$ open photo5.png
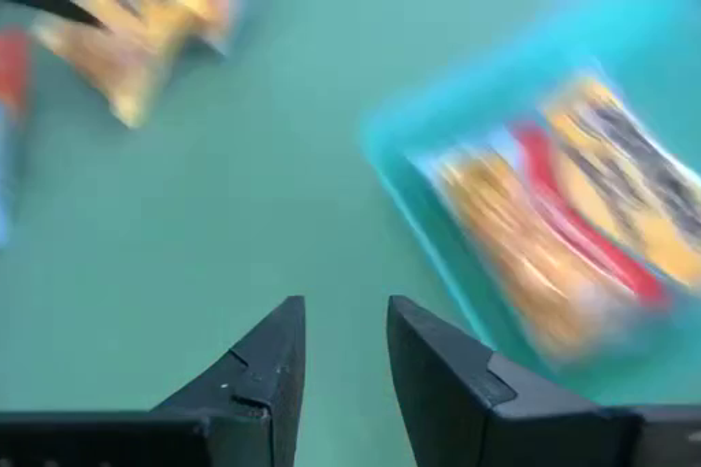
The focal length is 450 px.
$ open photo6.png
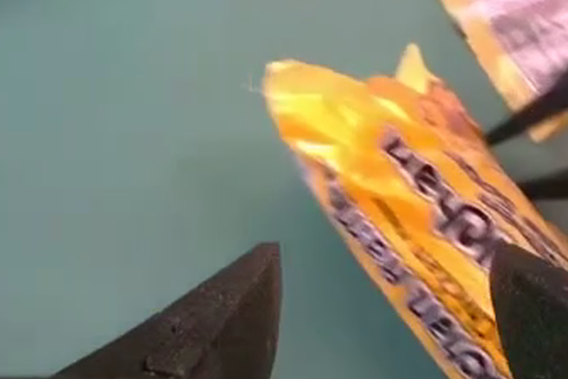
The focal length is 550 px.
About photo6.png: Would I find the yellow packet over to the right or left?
Right.
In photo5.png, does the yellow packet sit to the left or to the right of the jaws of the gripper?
Right.
